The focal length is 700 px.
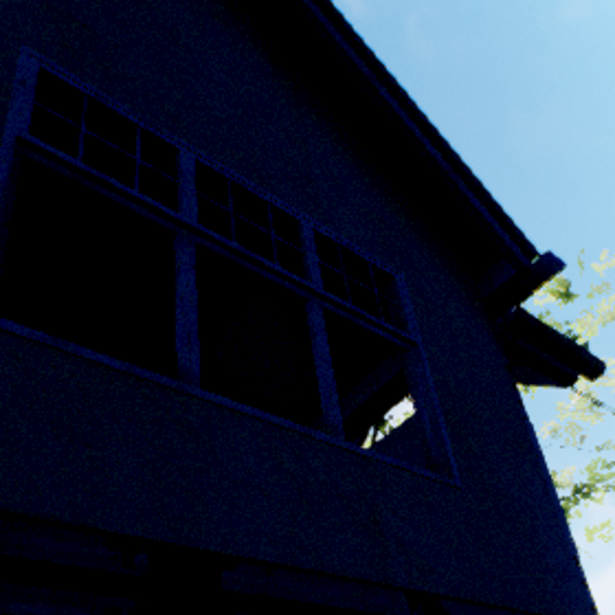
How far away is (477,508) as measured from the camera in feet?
14.3

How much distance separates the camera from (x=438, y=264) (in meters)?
6.48

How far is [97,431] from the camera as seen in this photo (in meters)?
2.98

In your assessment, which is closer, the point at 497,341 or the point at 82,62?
the point at 82,62

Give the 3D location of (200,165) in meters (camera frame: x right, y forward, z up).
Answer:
(-0.63, 4.93, 0.84)

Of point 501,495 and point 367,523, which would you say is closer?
point 367,523

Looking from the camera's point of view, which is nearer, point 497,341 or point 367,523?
point 367,523

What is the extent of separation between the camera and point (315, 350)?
4474mm

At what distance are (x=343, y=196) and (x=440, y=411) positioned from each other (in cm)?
210

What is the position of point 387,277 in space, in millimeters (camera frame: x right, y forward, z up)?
(675, 5724, 203)

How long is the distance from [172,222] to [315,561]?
2139mm

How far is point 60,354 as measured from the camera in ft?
10.3

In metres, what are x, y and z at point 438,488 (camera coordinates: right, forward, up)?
(0.83, 4.21, -1.13)

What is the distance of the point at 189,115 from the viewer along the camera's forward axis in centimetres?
522

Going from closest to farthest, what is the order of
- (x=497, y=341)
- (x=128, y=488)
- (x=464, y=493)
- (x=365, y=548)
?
(x=128, y=488), (x=365, y=548), (x=464, y=493), (x=497, y=341)

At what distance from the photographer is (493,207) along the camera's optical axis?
6596mm

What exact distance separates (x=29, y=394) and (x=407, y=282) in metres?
3.51

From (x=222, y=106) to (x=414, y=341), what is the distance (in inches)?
85.5

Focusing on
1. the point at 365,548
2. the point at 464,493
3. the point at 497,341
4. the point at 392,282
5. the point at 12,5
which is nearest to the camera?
the point at 365,548

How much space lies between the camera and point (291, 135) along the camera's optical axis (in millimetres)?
6117

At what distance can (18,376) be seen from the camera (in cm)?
295

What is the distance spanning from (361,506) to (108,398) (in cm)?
140

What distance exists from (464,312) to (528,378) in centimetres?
211
